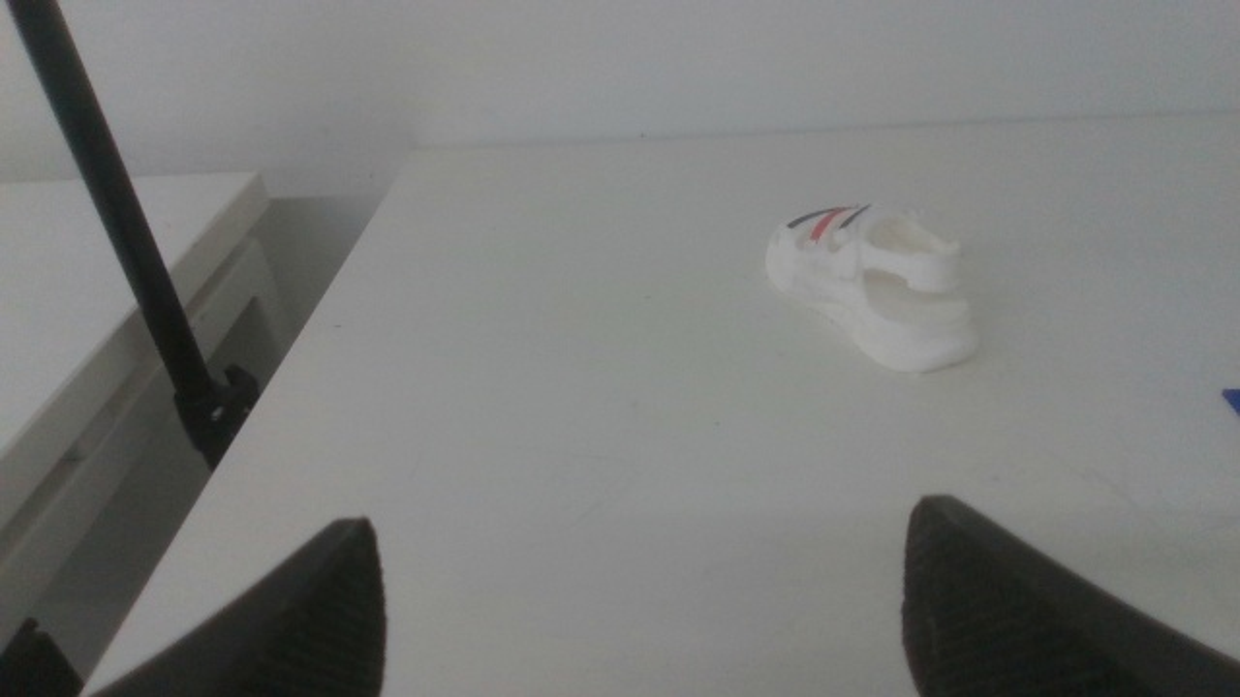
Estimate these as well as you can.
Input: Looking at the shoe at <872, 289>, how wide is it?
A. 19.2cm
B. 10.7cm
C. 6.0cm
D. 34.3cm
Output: C. 6.0cm
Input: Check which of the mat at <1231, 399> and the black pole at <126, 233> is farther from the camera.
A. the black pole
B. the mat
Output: A. the black pole
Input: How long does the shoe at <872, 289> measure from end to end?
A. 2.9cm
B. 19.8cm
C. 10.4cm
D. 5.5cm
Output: C. 10.4cm
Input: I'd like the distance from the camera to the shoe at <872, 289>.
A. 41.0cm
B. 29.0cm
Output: A. 41.0cm
